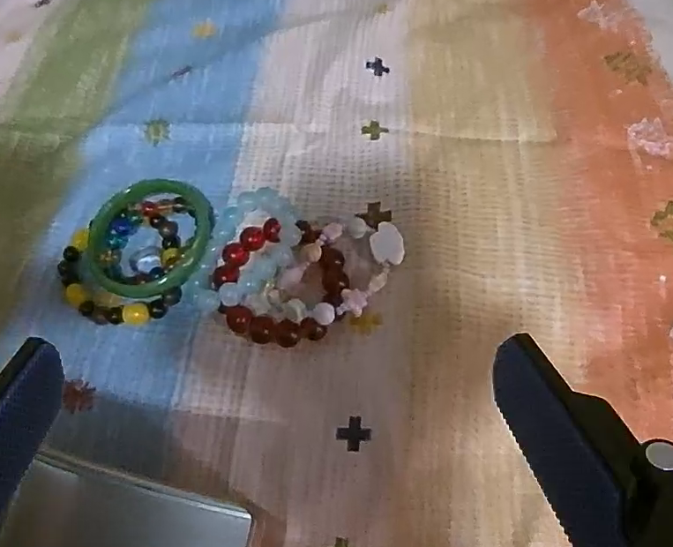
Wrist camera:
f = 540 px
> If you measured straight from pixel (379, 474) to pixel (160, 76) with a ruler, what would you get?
30.2 centimetres
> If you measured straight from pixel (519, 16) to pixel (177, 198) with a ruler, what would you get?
28.9 centimetres
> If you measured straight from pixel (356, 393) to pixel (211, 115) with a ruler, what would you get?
20.1 centimetres
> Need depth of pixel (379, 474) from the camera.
23.1 centimetres
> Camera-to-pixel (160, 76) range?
35.9 centimetres
